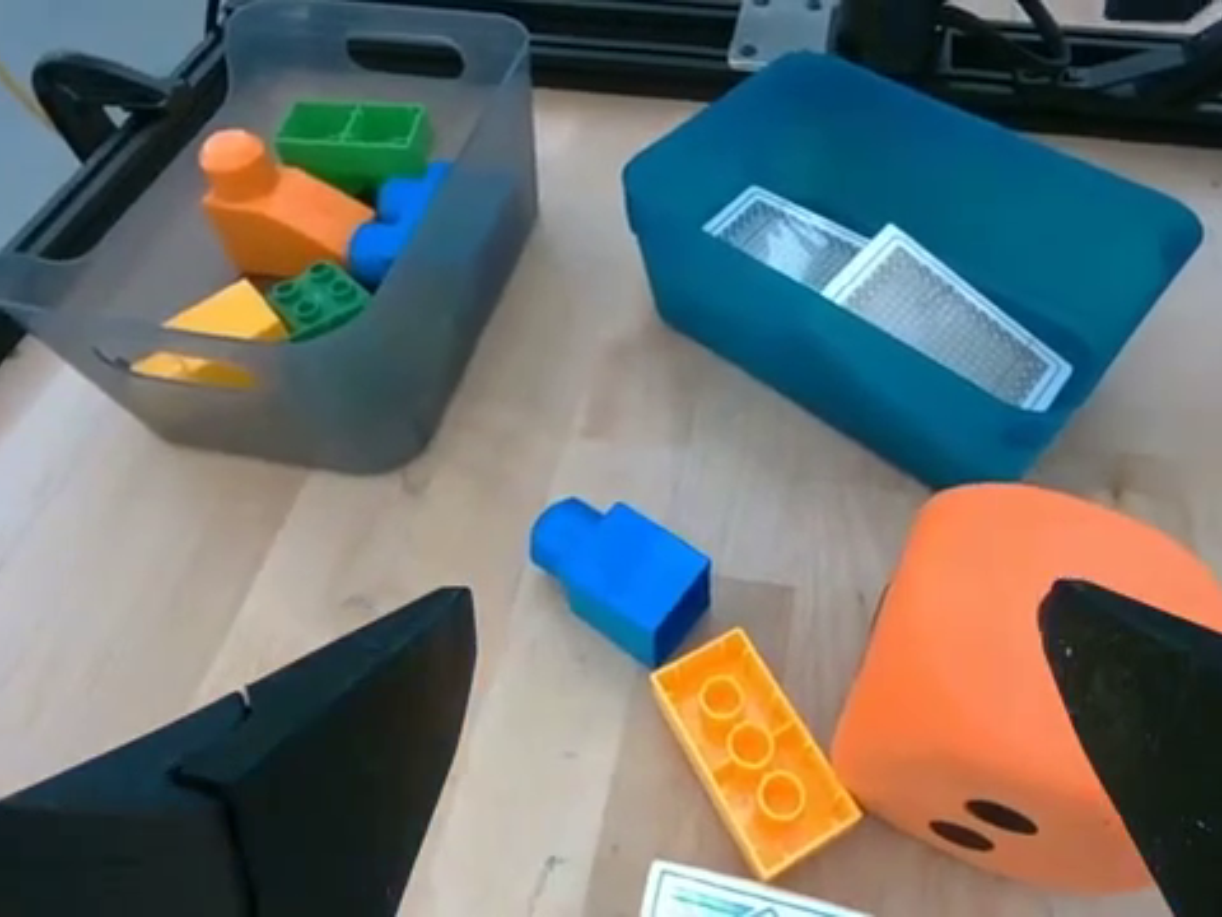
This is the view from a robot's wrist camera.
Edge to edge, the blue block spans 3.9 centimeters.
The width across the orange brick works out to 3.3 centimeters.
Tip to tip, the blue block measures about 6.2 centimeters.
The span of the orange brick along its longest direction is 6.5 centimeters.
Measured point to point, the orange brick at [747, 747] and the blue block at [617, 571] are 6.5 centimeters apart.
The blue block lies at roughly 25.7 centimeters from the camera.
